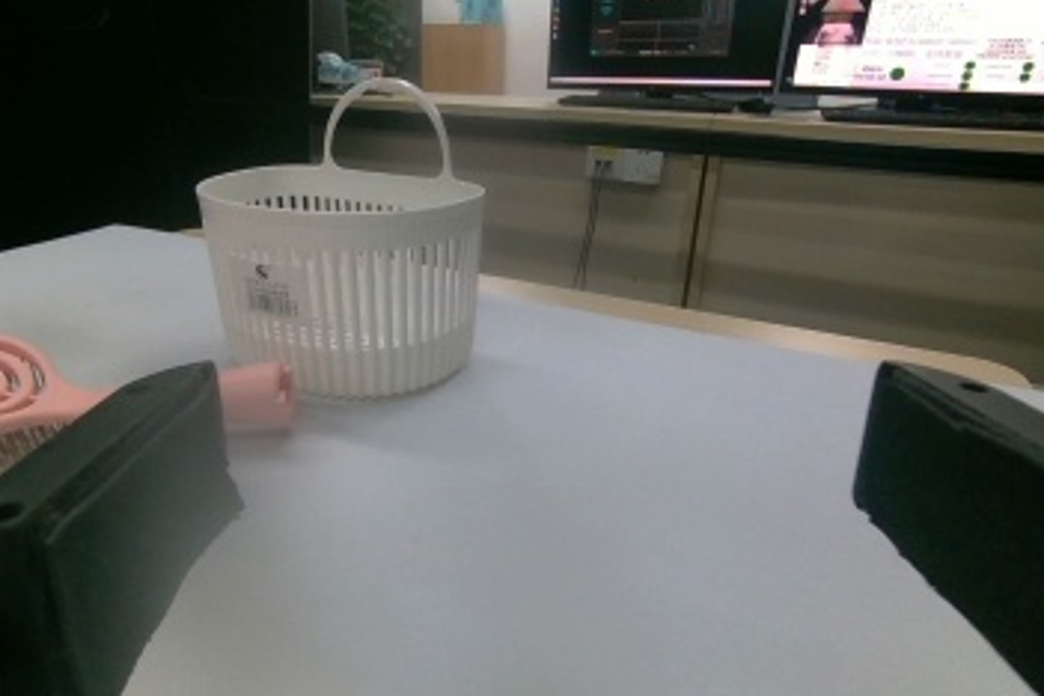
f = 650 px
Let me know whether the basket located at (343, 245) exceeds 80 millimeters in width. yep
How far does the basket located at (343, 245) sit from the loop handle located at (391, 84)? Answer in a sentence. I'd say 128 millimeters.
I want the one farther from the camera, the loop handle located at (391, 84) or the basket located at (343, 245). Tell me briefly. the loop handle
